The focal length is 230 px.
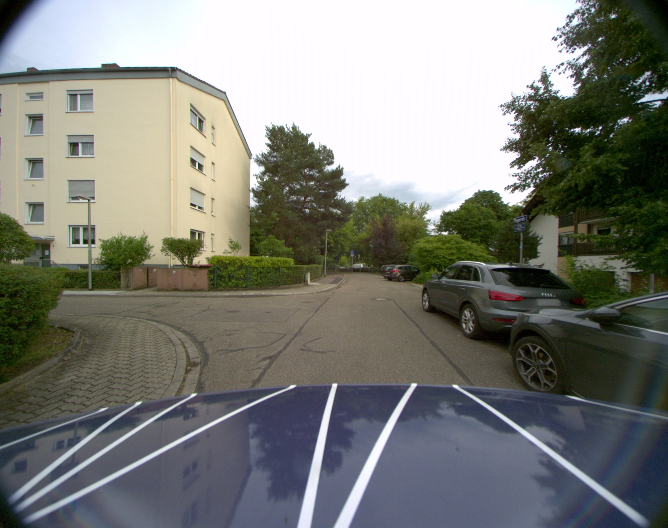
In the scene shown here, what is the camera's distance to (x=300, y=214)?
21.3 m

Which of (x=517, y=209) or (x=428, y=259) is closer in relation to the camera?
(x=428, y=259)

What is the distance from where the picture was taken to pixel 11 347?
261 centimetres

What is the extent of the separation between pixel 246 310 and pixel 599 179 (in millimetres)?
9507

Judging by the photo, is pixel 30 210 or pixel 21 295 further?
pixel 30 210

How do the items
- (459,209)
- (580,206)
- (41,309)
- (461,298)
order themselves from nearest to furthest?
(41,309)
(461,298)
(580,206)
(459,209)

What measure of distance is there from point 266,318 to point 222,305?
10.4ft

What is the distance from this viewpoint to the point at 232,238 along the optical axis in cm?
2133

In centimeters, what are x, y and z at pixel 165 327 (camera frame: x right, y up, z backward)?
(-438, -156, -603)

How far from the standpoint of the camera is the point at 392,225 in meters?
35.6

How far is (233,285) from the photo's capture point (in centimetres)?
1175

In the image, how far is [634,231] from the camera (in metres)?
4.34

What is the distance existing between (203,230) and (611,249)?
19582mm

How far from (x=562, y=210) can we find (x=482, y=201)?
4189 centimetres

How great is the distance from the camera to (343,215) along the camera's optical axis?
971 inches

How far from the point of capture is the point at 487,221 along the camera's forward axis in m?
32.6

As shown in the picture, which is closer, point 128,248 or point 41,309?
point 41,309

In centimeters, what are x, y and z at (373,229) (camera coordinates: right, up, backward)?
(587, 570, -3588)

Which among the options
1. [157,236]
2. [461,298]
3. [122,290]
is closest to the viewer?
[461,298]

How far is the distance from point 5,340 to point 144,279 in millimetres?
11582

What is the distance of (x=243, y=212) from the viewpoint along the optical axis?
23571 mm

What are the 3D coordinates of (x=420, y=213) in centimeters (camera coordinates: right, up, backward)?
(1501, 938, -4114)

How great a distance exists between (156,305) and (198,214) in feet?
31.1
